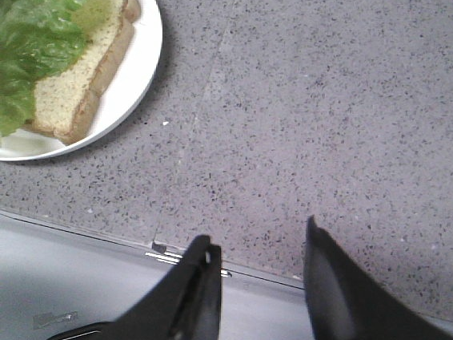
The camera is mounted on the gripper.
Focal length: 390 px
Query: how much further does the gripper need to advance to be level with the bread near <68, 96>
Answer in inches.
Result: around 6.8 in
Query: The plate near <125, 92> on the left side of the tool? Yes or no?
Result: yes
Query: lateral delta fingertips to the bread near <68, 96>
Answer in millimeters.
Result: left by 133 mm
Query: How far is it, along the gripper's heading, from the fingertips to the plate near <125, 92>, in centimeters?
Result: around 18.7 cm
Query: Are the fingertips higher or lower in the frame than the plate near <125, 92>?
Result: lower
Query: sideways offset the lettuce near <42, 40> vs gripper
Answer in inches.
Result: left by 5.9 in
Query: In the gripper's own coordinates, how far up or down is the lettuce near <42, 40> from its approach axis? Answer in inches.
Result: up by 1.9 in
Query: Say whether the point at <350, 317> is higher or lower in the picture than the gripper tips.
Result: lower
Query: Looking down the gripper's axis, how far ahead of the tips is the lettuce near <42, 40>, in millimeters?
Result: around 186 mm
